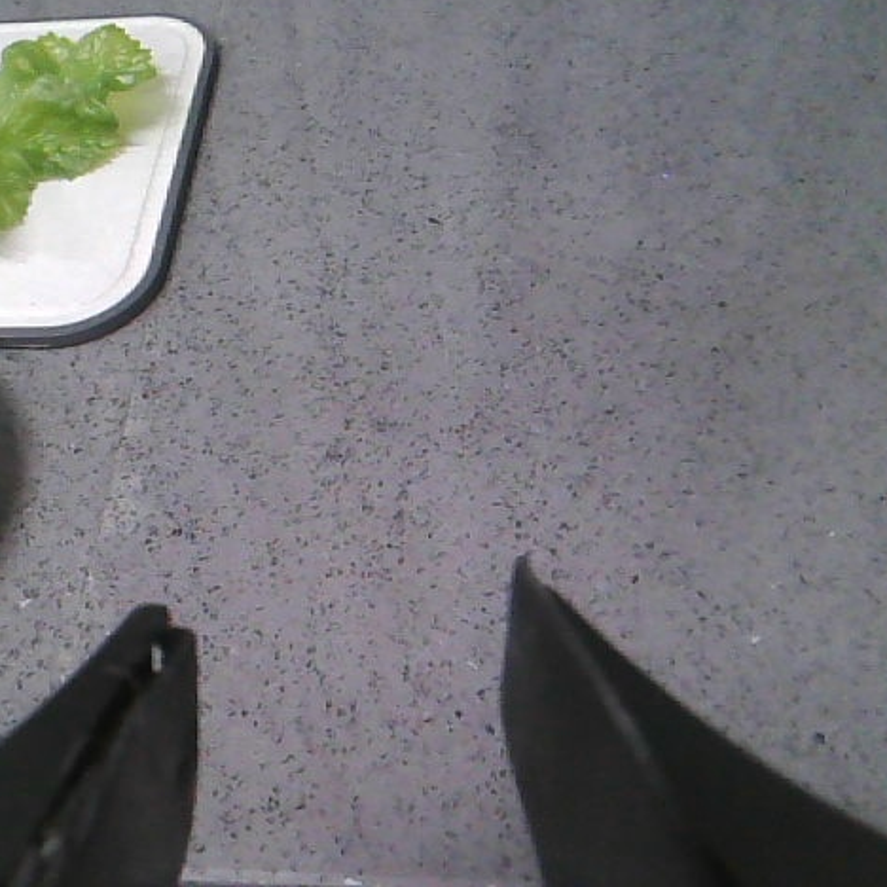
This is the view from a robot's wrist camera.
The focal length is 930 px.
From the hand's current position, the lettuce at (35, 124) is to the left.
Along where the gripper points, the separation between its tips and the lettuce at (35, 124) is 15 inches.
